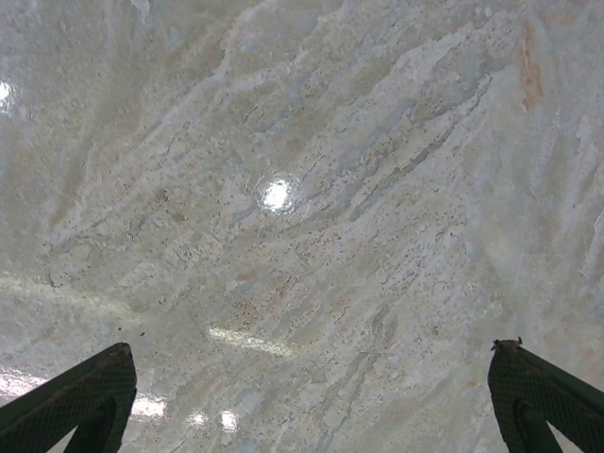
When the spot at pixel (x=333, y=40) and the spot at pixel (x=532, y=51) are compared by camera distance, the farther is the spot at pixel (x=532, y=51).
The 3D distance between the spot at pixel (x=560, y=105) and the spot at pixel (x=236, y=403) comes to twenty-nine centimetres.
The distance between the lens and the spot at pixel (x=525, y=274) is twenty-six centimetres.
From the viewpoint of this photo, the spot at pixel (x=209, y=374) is twenty centimetres away.
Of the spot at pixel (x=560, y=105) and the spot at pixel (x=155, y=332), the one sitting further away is the spot at pixel (x=560, y=105).
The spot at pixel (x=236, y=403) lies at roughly twenty centimetres from the camera.
